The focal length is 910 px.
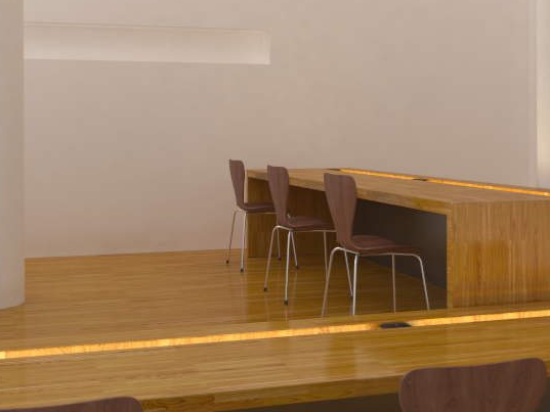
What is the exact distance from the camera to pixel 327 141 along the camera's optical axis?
6.97 metres

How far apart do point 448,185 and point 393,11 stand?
308cm

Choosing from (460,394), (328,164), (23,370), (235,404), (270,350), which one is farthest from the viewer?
(328,164)

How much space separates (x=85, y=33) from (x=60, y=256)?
1619mm

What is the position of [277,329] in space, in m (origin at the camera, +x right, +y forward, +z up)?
(0.01, 2.97, -0.40)

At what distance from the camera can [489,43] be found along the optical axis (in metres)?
7.28

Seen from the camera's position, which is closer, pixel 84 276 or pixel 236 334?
pixel 236 334

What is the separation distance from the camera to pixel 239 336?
2928mm

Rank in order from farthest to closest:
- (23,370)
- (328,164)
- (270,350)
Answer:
(328,164) → (270,350) → (23,370)

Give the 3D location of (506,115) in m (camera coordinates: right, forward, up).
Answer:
(1.91, 7.37, 0.75)

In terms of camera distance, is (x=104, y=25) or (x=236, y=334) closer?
(x=236, y=334)

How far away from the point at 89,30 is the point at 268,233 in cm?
200

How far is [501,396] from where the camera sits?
217 cm

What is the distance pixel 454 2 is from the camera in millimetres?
7169

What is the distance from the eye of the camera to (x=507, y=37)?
24.0 feet

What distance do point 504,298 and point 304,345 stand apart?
97cm

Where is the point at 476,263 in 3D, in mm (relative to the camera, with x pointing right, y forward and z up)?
(741, 3322, -211)

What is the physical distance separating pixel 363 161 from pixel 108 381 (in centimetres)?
486

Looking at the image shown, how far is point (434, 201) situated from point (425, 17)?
4.02 metres

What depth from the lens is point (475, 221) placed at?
3308 mm

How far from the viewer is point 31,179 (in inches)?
253

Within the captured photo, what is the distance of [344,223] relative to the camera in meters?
3.80

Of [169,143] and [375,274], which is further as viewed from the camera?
[169,143]
